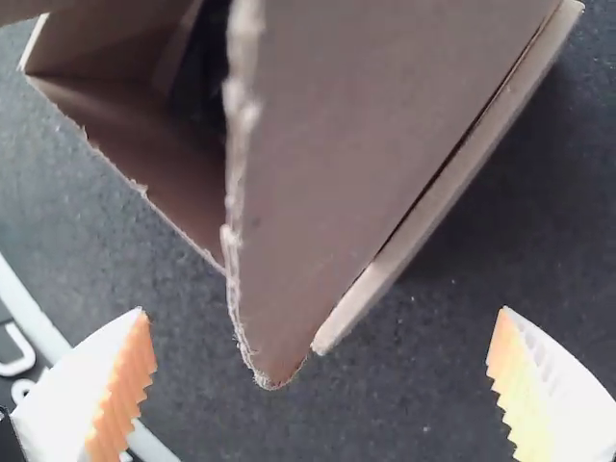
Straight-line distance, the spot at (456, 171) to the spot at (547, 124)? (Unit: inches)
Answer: About 3.7 inches.
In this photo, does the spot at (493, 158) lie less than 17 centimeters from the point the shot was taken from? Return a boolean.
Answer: False
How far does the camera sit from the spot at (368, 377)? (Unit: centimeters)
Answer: About 24.3 centimeters.
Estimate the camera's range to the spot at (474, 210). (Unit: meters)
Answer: About 0.214 meters.
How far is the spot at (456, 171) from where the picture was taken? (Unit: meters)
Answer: About 0.130 meters.
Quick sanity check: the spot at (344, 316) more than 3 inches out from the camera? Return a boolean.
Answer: True
